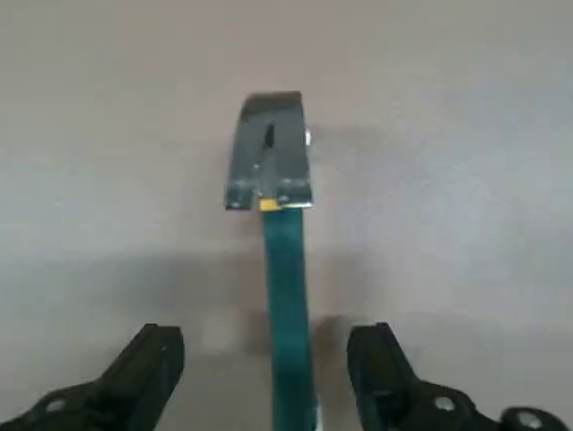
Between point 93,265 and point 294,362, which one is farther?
point 93,265

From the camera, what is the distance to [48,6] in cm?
21.8

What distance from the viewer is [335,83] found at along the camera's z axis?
0.203m

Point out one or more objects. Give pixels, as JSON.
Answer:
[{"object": "hammer", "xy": [271, 155]}]

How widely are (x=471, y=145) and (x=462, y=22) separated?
65mm

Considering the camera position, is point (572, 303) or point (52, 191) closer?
point (572, 303)

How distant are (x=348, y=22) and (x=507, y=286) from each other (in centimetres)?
15.6

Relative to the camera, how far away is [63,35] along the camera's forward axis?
21.6 cm

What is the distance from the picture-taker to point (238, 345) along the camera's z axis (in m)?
0.196

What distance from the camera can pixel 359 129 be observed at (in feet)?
0.657

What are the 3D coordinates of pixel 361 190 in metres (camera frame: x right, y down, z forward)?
(0.038, -0.013, 0.198)

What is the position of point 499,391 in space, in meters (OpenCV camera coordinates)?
(0.101, 0.084, 0.186)

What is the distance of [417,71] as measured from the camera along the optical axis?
0.657 feet

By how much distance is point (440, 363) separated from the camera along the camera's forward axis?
0.619 feet

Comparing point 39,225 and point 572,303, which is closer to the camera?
point 572,303

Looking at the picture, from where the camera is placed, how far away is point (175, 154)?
0.677ft

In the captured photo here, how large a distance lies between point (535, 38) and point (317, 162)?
0.130m

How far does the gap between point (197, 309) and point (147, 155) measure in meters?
0.084
